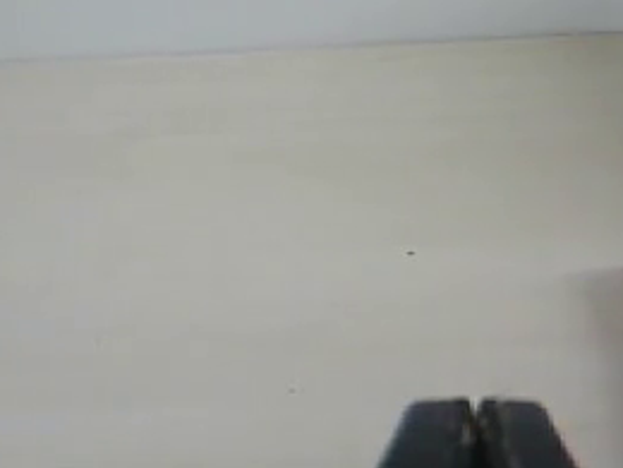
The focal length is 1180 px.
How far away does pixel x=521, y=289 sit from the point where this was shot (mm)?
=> 461 mm.
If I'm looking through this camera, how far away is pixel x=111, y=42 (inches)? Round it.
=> 27 in.
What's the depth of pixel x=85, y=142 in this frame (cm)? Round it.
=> 61 cm.
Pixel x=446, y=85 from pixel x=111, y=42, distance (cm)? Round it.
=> 20 cm.
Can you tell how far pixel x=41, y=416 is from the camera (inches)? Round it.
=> 17 in.
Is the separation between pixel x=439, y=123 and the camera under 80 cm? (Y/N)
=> Y.
